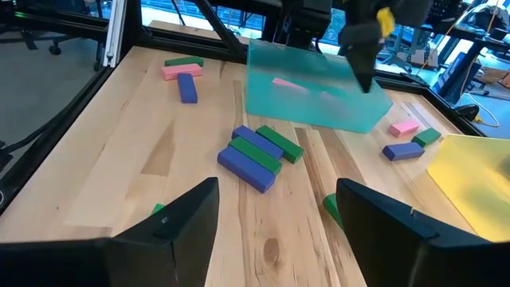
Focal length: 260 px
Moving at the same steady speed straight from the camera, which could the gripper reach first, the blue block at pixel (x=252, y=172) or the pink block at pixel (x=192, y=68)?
the blue block

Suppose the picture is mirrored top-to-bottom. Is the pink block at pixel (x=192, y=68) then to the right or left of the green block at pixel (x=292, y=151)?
left

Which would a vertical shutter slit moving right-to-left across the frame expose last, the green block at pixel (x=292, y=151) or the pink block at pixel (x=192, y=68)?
the pink block

